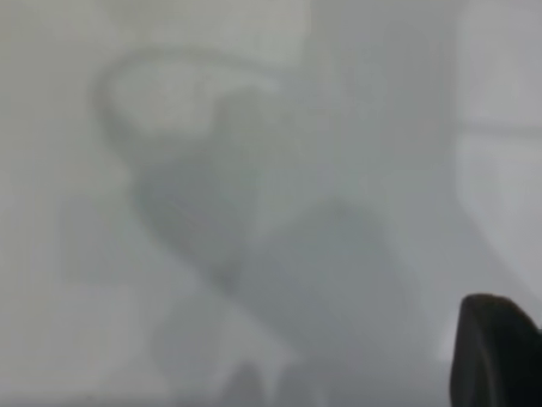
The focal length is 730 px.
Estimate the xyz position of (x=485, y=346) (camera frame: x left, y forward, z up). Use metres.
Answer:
(-0.030, 0.106, -0.020)

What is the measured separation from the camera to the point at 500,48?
0.31m

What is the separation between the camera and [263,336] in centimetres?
23.1

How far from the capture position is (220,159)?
25.3cm

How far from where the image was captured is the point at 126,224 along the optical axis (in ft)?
0.78

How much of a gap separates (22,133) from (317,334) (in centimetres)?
11.7

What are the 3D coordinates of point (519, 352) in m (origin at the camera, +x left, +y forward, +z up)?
(-0.034, 0.104, -0.021)

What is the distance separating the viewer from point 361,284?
0.24 m

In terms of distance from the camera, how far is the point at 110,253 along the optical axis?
23.4 cm

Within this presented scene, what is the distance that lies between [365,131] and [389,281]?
59mm

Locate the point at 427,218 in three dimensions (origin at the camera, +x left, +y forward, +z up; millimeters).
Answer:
(-56, 262, -5)

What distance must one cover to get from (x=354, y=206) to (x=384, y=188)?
1.5 cm

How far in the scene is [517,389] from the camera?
0.09m

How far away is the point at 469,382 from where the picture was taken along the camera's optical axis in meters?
0.11

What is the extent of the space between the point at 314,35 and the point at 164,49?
2.35 inches

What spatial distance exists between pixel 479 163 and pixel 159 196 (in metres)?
0.12

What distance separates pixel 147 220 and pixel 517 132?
148 mm

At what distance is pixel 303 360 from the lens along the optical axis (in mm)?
230
